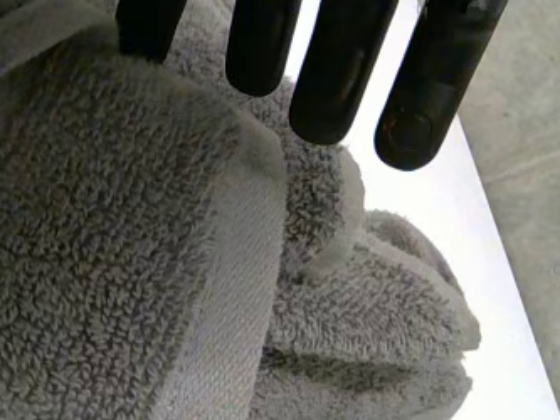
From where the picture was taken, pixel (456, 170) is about 55.3 centimetres away.
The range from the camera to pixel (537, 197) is 58.4 centimetres.
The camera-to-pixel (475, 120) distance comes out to 63.2 centimetres.
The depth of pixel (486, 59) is 64.0 centimetres.
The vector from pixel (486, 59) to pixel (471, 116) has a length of 5.5 centimetres.
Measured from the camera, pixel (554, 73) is 60.1 centimetres away.
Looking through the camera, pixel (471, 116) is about 63.5 centimetres away.
